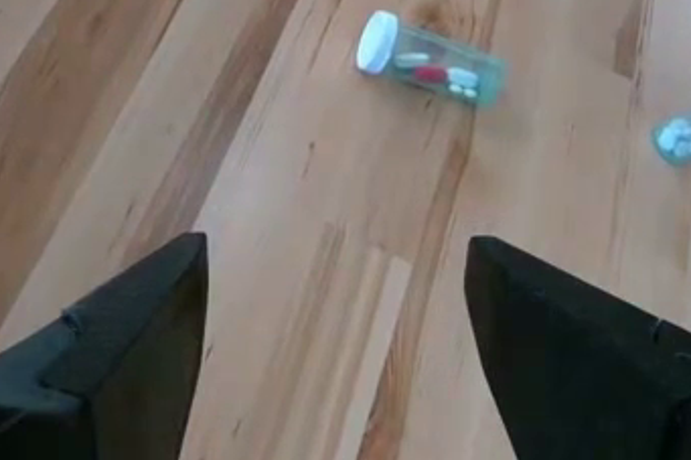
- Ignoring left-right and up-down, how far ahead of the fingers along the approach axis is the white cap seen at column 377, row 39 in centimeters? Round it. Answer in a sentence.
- In the pointing direction, the distance still to close between the jaws and the white cap seen at column 377, row 39 is 18 cm.
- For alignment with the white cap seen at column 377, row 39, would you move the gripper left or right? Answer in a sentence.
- The white cap seen at column 377, row 39 is positioned to the gripper's right.
